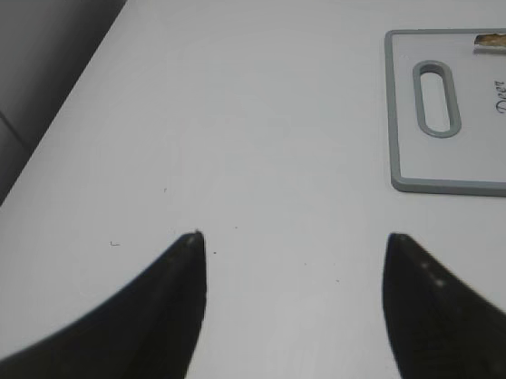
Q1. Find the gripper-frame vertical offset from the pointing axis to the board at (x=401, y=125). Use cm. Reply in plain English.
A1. The up/down offset of the board at (x=401, y=125) from the tool axis, in the tool frame, is 6.4 centimeters down.

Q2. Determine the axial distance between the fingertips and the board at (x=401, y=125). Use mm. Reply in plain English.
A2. Along the tool axis, the board at (x=401, y=125) sits beyond the tool tip by 321 millimeters.

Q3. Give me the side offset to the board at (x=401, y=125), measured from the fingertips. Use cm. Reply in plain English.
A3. The left/right displacement of the board at (x=401, y=125) relative to the tool tip is 11.1 centimeters right.

